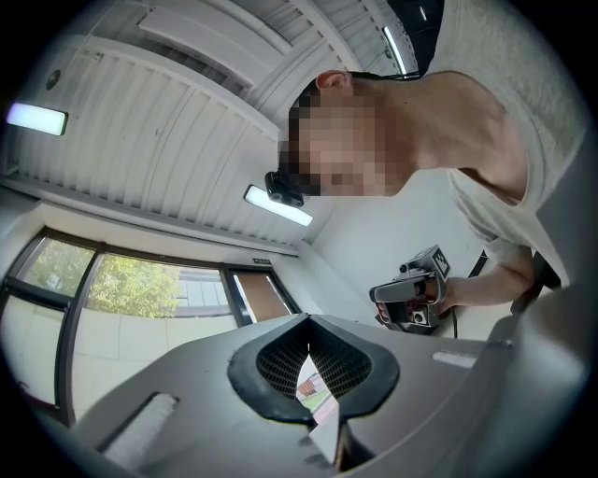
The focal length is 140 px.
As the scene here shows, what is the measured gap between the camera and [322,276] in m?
2.428

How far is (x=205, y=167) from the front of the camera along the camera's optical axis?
157.9 centimetres

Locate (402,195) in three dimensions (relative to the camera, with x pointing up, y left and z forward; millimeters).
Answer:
(699, -1701, 1975)

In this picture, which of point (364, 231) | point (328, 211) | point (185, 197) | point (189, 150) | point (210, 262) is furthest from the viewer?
point (328, 211)

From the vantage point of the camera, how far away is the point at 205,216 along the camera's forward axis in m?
1.873

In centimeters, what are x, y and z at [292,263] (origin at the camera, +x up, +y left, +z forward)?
(-49.2, 11.6, 263.1)

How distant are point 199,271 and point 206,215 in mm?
825

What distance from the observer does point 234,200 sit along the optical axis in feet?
6.589

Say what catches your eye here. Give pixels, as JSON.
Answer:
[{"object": "slatted ceiling", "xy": [168, 130]}]

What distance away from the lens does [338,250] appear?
2488 millimetres

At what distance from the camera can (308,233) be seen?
294.3cm

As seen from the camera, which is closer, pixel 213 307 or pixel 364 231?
pixel 213 307

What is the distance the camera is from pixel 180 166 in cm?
139.1

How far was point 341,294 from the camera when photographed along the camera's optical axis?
2106mm

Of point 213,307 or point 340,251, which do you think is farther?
point 340,251

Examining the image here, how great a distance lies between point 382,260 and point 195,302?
8.335 ft

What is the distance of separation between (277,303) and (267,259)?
2.805 ft

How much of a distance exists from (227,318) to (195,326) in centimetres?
36.0
